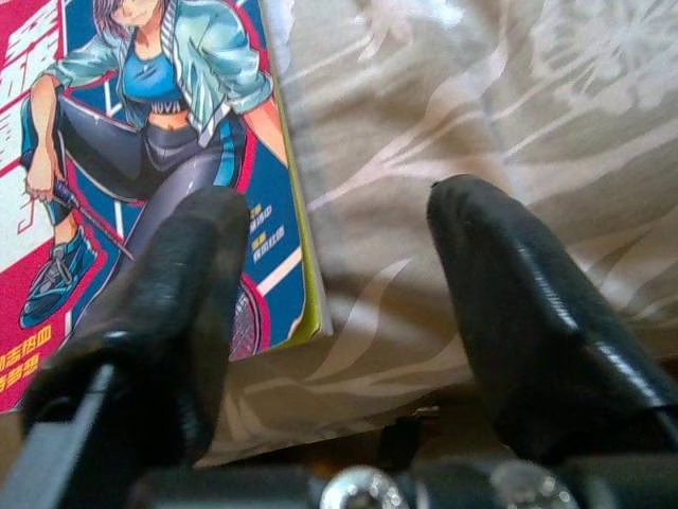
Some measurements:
Need depth of the point at (x=536, y=222) from the camera.
[A] 70 mm
[B] 135 mm
[C] 261 mm
[D] 506 mm

A

How far is the point at (x=536, y=222) located from the point at (x=131, y=153)?
[A] 459 mm
[B] 267 mm
[C] 788 mm
[D] 155 mm

D

which one is more distant the point at (x=499, y=218) or the point at (x=357, y=200)
[A] the point at (x=357, y=200)
[B] the point at (x=499, y=218)

A

I want to know how far the point at (x=309, y=46) is from the camera.
[A] 170 mm
[B] 117 mm

A

Estimate how far from the lens the point at (x=131, y=153) is.
[A] 169 mm
[B] 259 mm
[C] 397 mm

A

How far does the point at (x=318, y=64) lie from the point of view of this shot?
[A] 50 mm
[B] 112 mm
[C] 167 mm
[D] 75 mm

C

